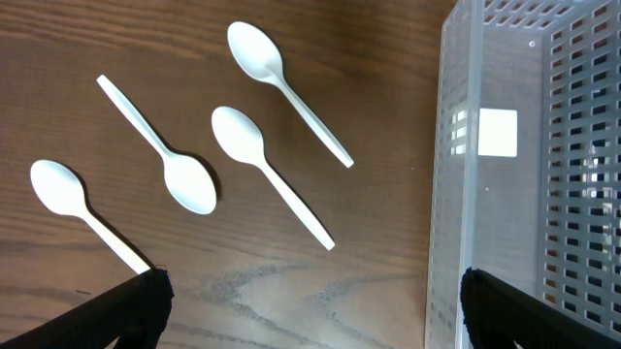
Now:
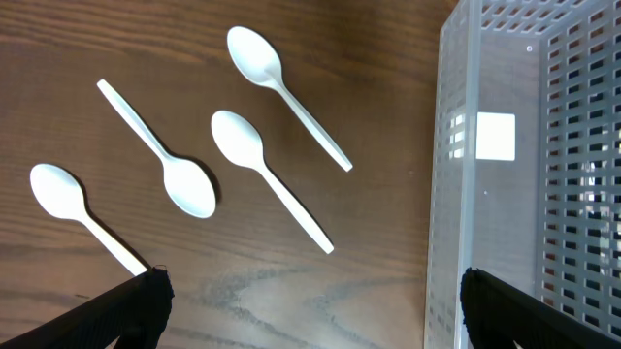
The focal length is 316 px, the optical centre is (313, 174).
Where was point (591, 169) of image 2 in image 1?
[594, 165]
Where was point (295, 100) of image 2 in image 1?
[296, 96]
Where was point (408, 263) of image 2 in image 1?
[409, 259]
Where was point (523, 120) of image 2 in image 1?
[525, 116]
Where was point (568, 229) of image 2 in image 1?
[570, 225]
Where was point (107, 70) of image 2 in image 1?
[107, 66]
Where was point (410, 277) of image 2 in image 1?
[411, 274]
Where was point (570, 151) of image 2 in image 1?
[572, 147]
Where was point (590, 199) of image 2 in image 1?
[592, 195]
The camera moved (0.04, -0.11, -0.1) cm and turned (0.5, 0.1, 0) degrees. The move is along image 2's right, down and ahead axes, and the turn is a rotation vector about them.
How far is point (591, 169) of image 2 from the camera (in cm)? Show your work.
In image 1: (594, 165)
Lens distortion: small
Without the rotation = (594, 165) rotated by (-0.5, -0.1, 0) degrees = (593, 168)
Disparity in x = 593 - 591 = 2 px, too small to triangulate
Estimated depth ≈ 25.0 cm
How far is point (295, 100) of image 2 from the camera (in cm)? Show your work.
In image 1: (296, 96)
Lens distortion: small
Without the rotation = (296, 96) rotated by (-0.5, -0.1, 0) degrees = (295, 99)
Disparity in y = 99 - 100 = -1 px, too small to triangulate
Estimated depth ≈ 29.8 cm
